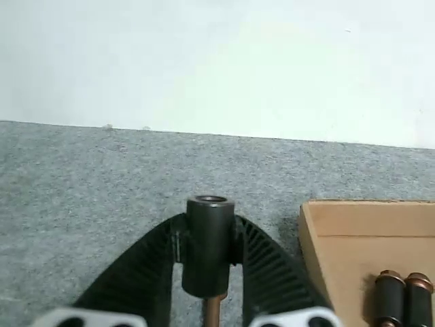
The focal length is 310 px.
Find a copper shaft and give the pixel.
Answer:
(213, 311)

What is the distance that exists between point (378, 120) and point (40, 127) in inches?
19.61

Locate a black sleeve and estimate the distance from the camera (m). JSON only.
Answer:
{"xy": [208, 242], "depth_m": 0.114}

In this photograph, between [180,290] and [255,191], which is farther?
[255,191]

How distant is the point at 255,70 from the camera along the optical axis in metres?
0.405

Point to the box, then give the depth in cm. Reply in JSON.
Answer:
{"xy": [354, 235], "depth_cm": 28.0}

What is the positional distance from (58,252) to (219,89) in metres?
0.275

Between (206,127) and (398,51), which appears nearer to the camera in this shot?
(398,51)

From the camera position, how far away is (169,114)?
455mm

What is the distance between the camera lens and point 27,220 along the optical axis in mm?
302

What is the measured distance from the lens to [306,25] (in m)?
0.370

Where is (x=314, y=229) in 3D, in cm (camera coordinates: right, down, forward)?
(6.9, 5.1, 23.9)

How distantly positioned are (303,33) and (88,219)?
12.62 inches

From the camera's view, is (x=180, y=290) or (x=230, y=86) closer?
(x=180, y=290)

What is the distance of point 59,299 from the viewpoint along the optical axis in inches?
8.99

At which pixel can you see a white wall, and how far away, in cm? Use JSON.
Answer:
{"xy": [218, 61], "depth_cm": 40.6}

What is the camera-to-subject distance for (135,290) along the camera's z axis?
8.3 cm

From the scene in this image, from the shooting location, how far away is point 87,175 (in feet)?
1.207

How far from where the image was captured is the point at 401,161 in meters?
0.397

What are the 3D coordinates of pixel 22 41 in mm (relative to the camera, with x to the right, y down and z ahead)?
(-282, -169, 425)

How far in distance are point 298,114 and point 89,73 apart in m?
0.300
